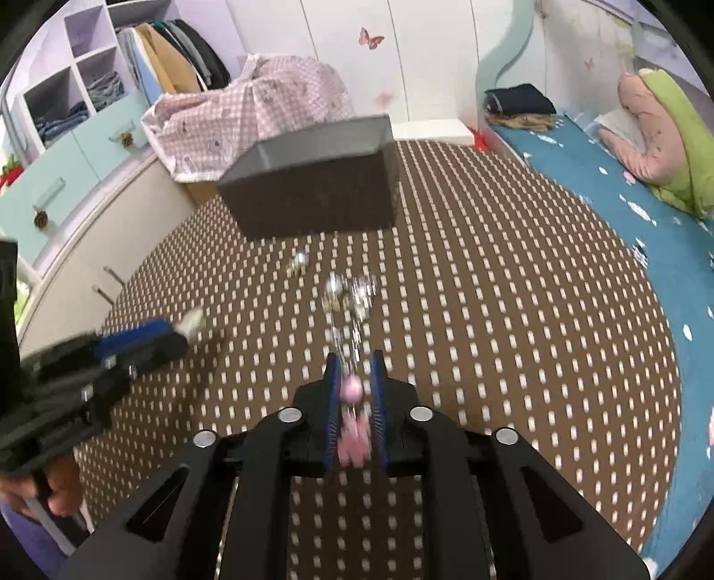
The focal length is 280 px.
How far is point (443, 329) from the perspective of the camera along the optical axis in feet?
0.50

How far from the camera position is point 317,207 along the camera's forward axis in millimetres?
208

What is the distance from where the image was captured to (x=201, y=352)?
0.18 meters

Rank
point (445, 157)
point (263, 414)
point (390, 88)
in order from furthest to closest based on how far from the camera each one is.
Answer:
point (390, 88) → point (445, 157) → point (263, 414)

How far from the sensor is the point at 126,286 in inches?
11.14

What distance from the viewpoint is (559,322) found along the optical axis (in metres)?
0.13

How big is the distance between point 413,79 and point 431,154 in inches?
48.51

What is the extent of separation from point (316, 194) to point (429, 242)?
92mm

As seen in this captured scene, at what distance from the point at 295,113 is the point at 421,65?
79.8 centimetres

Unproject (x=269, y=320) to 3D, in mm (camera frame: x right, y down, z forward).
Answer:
(-57, 16, 186)

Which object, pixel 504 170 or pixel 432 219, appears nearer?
pixel 432 219

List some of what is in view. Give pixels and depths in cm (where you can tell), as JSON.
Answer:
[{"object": "blue sheet", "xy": [620, 181]}, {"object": "pink bunny charm", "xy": [354, 435], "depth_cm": 12.3}]

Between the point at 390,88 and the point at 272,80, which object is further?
the point at 390,88

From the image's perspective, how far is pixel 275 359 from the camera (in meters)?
0.17

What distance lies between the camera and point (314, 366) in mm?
157

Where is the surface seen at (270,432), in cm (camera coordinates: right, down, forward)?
(-2.3, 3.9, 7.0)

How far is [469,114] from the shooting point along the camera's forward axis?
115.2cm

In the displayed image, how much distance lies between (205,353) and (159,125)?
1001 mm
